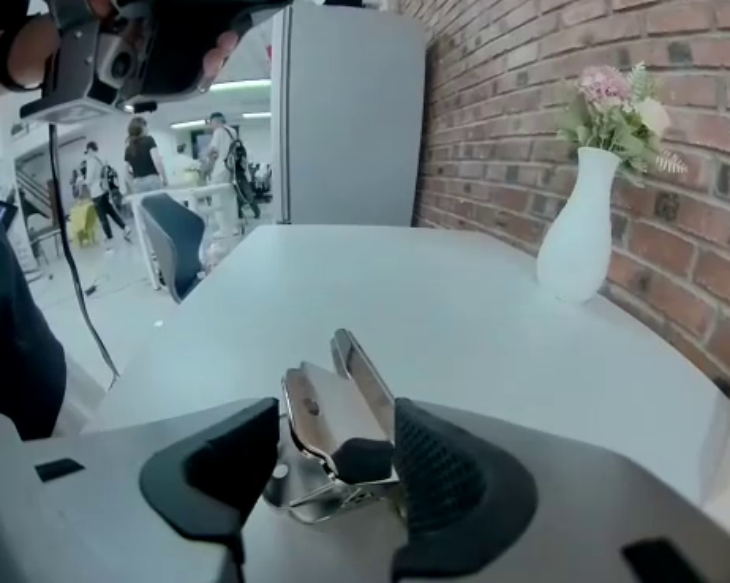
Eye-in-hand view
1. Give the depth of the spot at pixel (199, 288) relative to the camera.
~0.247 meters
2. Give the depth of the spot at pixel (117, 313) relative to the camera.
~1.212 meters
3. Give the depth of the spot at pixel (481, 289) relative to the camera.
~0.316 meters
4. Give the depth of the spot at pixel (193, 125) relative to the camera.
~2.993 meters
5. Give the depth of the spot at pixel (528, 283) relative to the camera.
~0.354 meters
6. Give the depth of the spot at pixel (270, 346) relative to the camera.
~0.183 meters
